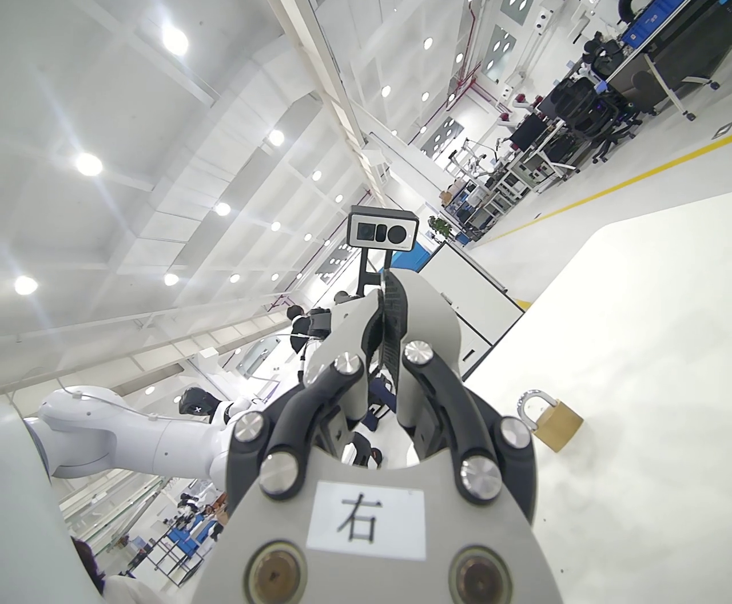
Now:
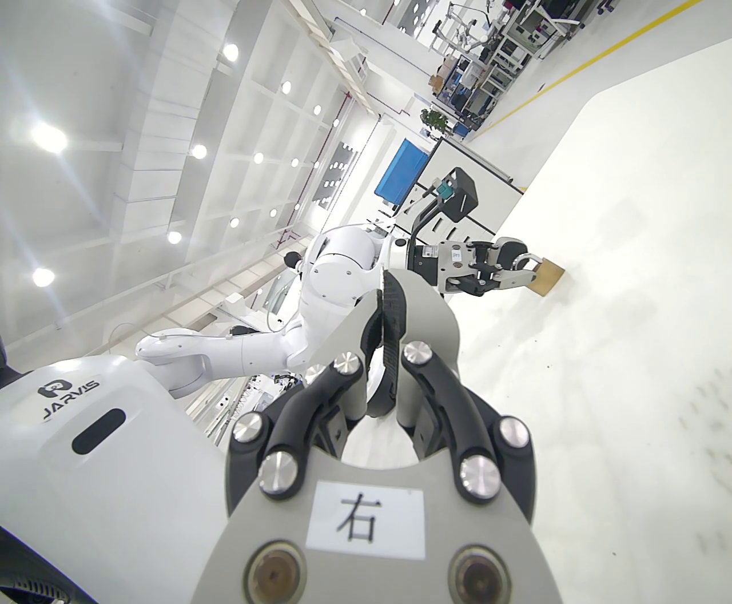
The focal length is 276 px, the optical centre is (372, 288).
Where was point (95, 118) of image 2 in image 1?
[135, 157]
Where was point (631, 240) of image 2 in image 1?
[672, 399]
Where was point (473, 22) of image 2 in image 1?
[483, 156]
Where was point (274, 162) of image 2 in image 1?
[289, 233]
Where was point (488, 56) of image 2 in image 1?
[493, 184]
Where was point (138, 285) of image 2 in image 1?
[116, 318]
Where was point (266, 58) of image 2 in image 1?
[304, 149]
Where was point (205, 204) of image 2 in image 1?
[212, 256]
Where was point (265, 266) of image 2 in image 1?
[251, 326]
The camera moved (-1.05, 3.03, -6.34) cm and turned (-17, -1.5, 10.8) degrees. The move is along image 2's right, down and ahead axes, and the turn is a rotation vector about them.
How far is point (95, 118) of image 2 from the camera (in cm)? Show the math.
Same point in image 1: (135, 157)
Lens distortion: too large to triangulate
Depth ≈ 236.4 cm
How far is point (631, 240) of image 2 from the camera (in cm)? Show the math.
Same point in image 1: (672, 399)
Lens distortion: too large to triangulate
Depth ≈ 27.9 cm
